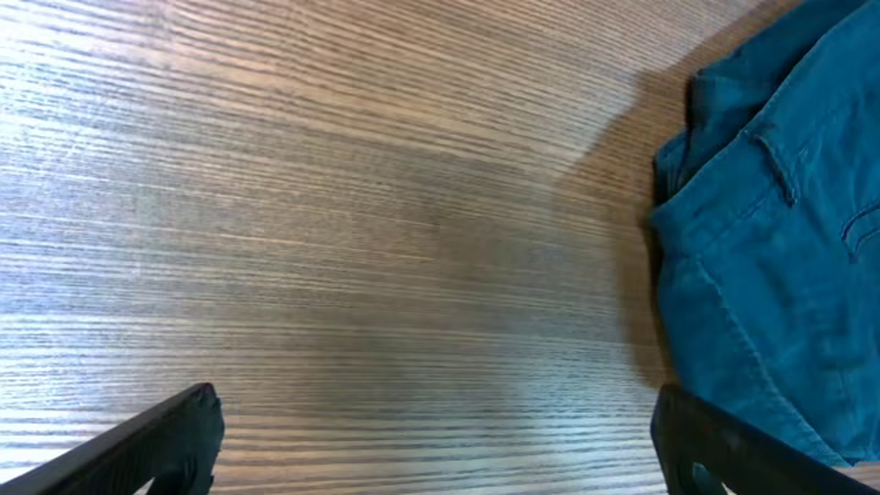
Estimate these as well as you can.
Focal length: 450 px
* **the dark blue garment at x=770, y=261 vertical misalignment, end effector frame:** 52 millimeters down.
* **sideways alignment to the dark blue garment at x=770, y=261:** 199 millimeters to the right.
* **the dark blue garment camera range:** 266 millimeters.
